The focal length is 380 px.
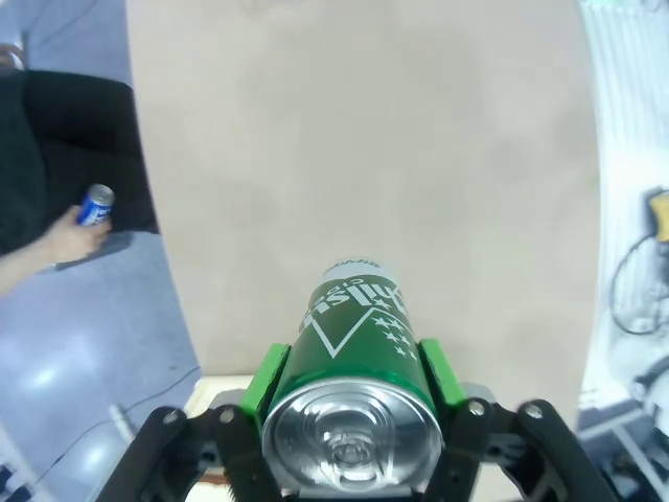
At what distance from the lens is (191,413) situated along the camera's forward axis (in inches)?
18.18

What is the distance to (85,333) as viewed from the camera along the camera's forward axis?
156.8 cm

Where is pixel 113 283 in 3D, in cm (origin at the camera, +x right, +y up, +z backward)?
(-96.7, -11.2, -148.0)

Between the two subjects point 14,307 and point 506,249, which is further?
point 14,307

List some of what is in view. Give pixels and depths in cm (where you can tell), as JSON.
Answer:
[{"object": "small blue can", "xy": [97, 204]}, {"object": "green drink can", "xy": [354, 361], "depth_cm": 10.3}]

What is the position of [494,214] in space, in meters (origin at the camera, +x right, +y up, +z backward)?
(0.200, 0.054, -0.438)

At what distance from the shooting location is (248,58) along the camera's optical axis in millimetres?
404

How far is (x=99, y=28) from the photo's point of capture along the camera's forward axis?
1.15 meters

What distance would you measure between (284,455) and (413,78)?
0.41 m

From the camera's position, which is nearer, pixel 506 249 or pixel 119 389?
pixel 506 249

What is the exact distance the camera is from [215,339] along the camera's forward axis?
1.686ft

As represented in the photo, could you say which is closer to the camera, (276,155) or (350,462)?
(350,462)

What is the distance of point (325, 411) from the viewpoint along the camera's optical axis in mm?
99

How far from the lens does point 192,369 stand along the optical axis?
156.9 centimetres

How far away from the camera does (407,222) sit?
44.9 cm

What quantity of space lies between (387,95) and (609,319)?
597mm

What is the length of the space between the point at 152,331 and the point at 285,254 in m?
1.34

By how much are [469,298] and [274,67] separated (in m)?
0.38
